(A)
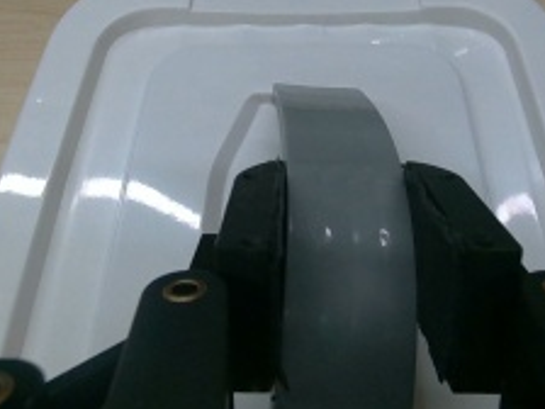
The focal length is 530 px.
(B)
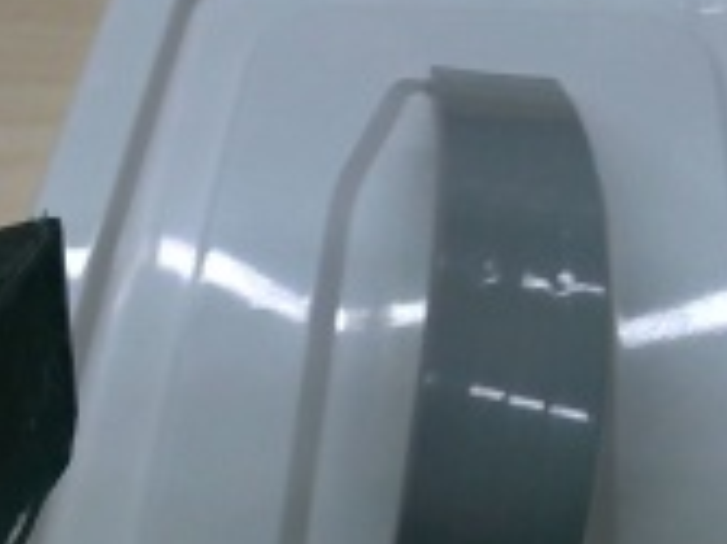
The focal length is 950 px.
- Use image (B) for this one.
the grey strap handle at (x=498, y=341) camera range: 5.0 inches
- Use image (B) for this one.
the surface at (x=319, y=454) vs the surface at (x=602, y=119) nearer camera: The surface at (x=319, y=454)
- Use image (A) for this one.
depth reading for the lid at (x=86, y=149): 8.5 inches
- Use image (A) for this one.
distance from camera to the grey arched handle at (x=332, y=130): 4.8 inches
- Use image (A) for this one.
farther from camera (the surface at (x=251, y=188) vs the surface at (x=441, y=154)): The surface at (x=441, y=154)
